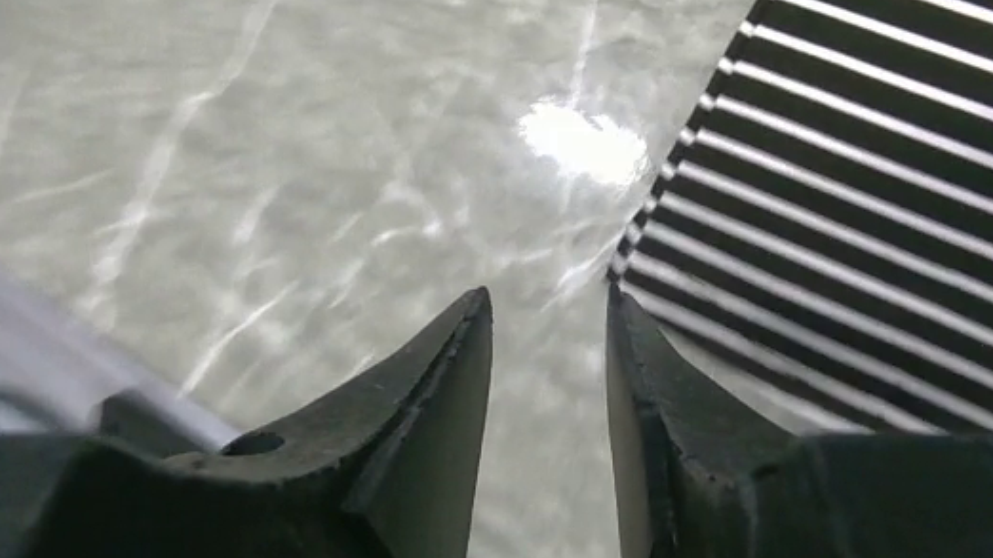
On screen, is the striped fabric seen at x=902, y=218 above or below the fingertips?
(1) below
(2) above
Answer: (2)
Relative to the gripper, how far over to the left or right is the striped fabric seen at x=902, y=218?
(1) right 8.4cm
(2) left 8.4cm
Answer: (1)
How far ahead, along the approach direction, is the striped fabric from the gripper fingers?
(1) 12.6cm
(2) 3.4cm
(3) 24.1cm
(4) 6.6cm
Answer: (2)
